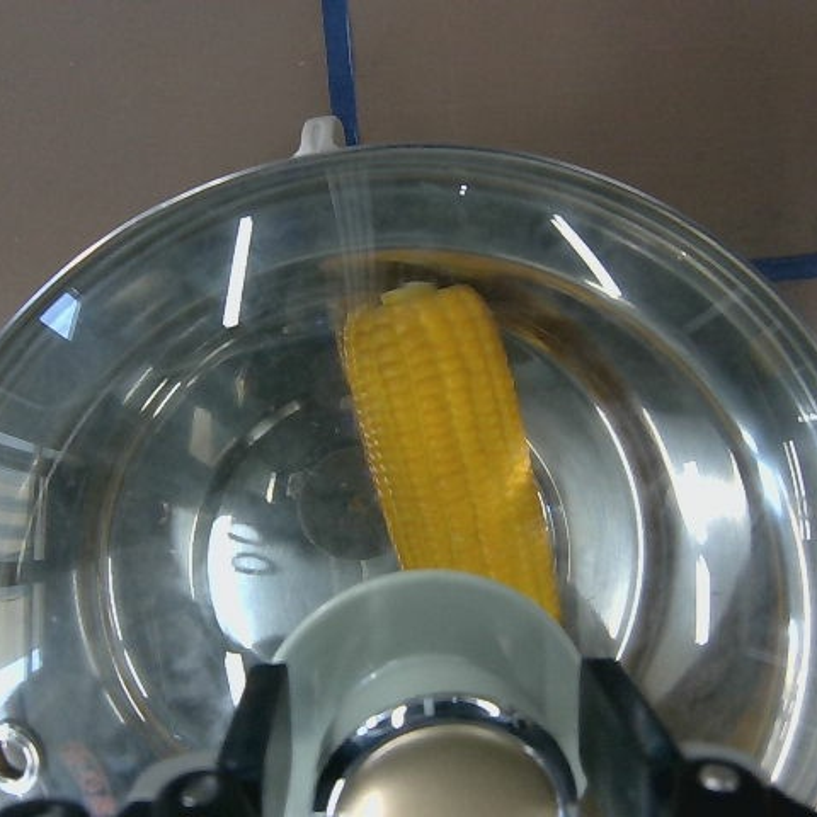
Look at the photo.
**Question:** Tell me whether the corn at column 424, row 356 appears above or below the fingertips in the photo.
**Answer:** Above.

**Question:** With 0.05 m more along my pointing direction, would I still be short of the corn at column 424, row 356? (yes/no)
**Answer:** Yes.

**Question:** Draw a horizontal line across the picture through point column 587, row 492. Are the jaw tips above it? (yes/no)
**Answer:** No.

